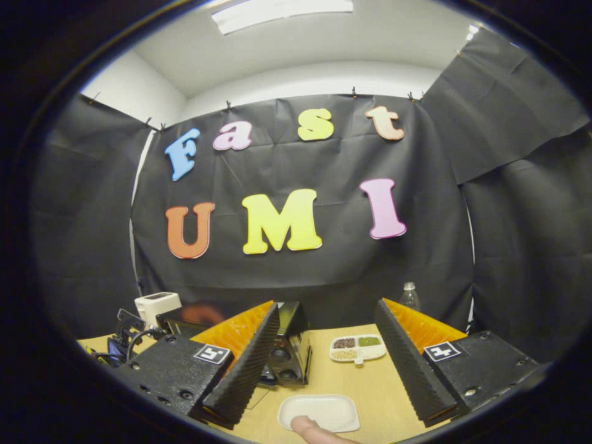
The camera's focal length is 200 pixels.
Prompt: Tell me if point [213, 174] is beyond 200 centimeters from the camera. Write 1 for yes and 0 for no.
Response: 0

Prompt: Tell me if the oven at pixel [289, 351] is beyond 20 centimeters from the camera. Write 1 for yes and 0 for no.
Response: 1

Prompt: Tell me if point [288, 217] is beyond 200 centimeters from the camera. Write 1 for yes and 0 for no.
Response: 0

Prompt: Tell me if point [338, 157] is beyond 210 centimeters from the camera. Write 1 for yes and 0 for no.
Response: 0

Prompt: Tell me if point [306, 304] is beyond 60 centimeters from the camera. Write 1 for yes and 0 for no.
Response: 1

